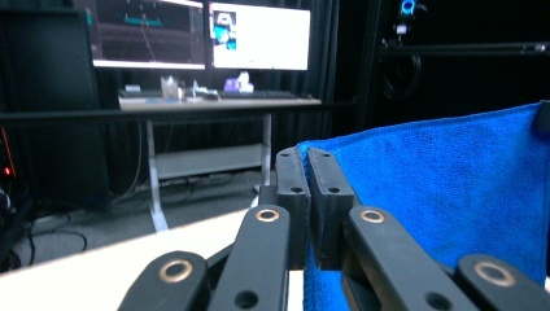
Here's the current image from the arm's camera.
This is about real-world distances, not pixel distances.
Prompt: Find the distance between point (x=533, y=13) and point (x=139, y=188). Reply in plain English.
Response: ~2.21 metres

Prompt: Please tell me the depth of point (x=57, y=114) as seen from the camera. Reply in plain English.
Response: Approximately 0.90 metres.

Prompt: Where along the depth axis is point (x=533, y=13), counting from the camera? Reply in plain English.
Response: Roughly 0.96 metres.

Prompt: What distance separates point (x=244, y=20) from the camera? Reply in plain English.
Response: It's roughly 1.62 metres from the lens.

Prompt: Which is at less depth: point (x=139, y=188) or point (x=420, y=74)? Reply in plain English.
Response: Looks like point (x=420, y=74).

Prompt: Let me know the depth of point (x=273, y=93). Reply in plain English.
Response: Looks like 1.58 metres.

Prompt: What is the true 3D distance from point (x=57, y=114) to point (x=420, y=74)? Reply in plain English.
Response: It's about 1.52 metres.

